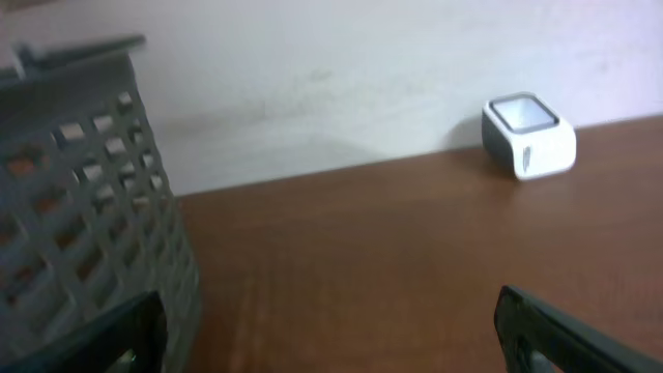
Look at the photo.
How far in the gripper's pointing direction does the grey ribbed bin @ (x=95, y=249) lie beyond the fingertips (millimeters)? Number only.
=> 100
how far left-right is the grey ribbed bin @ (x=95, y=249) relative to the hand
Measure in millimeters.
=> 148 left
